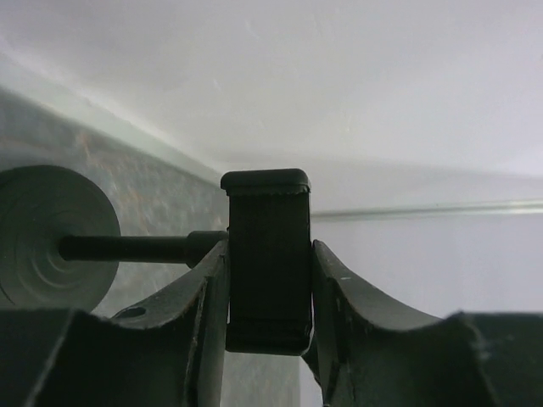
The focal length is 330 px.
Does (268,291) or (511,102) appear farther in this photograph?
(511,102)

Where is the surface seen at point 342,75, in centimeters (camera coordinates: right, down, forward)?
(5.0, -9.9, 25.2)

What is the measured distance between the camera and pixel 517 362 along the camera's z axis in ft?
0.101

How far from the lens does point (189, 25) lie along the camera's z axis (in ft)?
0.636

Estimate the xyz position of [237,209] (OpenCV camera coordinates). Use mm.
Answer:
(-16, 2, 135)

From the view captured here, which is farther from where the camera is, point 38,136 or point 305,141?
point 305,141

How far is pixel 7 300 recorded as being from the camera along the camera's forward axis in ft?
0.601

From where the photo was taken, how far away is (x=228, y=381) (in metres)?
0.474

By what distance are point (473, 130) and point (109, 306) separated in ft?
1.336

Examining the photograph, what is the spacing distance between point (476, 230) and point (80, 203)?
2.989ft

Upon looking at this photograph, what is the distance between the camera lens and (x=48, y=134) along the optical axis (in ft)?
0.763

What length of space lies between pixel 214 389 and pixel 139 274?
0.249 metres

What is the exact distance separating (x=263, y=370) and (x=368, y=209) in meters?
0.484

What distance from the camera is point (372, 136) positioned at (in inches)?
14.92

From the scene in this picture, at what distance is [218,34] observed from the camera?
202 millimetres

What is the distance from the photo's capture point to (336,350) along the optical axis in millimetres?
78

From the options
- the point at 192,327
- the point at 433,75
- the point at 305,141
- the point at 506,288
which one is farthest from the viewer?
the point at 506,288

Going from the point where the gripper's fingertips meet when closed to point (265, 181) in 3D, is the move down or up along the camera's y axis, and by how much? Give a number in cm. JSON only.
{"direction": "up", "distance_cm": 2.8}

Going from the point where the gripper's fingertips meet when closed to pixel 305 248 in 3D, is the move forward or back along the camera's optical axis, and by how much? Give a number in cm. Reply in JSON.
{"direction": "back", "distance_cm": 2.0}

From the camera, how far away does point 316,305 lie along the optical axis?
113mm

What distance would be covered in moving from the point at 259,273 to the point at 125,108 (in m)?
0.229

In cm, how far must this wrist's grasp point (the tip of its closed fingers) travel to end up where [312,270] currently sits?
3.1

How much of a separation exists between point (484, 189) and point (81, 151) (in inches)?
28.39

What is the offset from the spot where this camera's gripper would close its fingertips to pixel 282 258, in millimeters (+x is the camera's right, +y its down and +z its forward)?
(4, 2, -19)

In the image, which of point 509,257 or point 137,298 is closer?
point 137,298

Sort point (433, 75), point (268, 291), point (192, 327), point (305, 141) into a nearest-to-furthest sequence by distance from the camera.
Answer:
point (192, 327) < point (268, 291) < point (433, 75) < point (305, 141)

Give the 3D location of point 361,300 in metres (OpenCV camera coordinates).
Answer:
(0.020, 0.023, 0.080)
